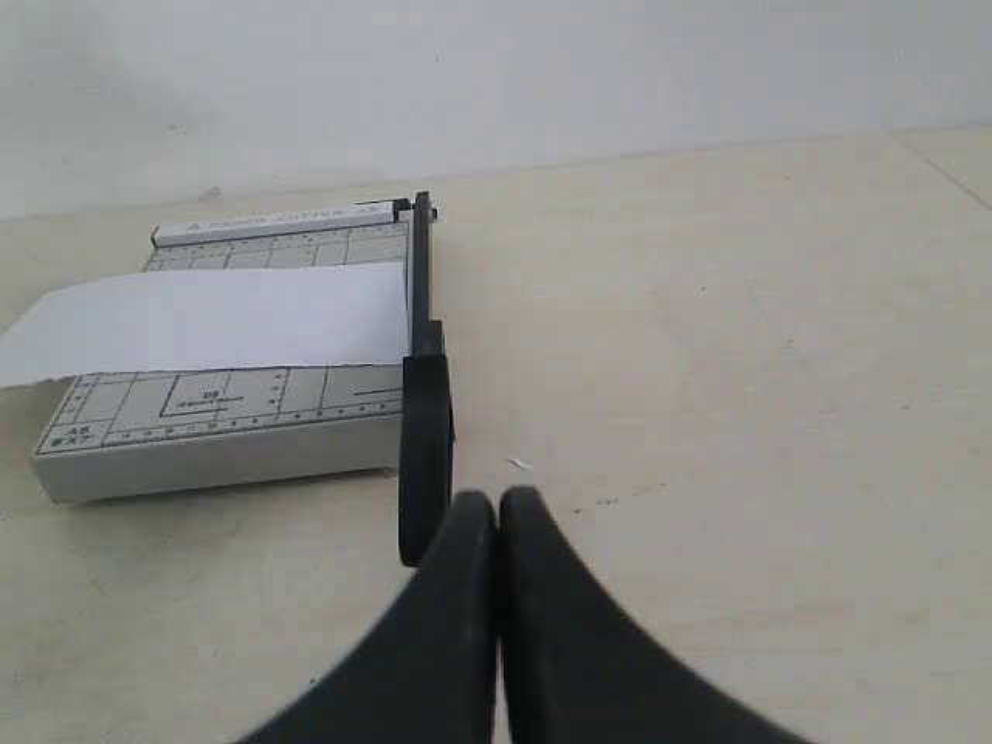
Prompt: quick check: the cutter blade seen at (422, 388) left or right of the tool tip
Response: left

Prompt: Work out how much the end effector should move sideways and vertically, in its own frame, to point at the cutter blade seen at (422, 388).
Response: 3.0 cm to the left and 6.1 cm down

